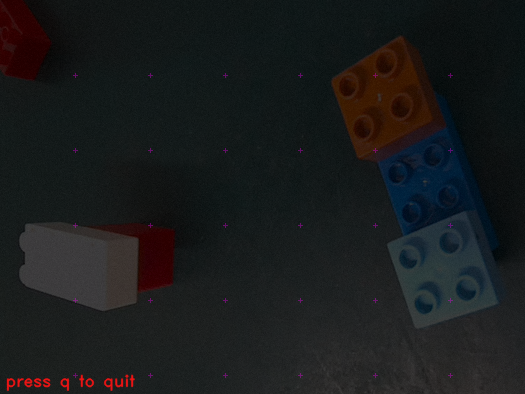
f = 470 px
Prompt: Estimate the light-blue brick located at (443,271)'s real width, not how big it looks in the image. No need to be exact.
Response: About 33 millimeters, judging by the image.

